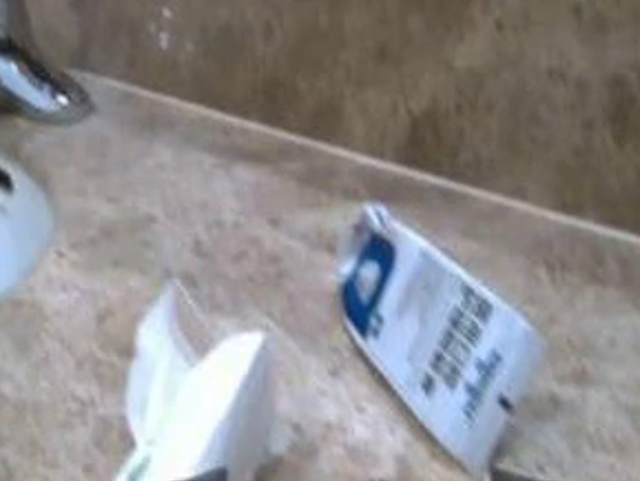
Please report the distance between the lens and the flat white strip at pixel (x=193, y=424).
9.8 inches

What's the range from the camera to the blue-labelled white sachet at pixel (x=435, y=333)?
12.1 inches

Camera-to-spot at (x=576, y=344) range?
13.6 inches

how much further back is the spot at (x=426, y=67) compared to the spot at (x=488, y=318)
7.1 inches

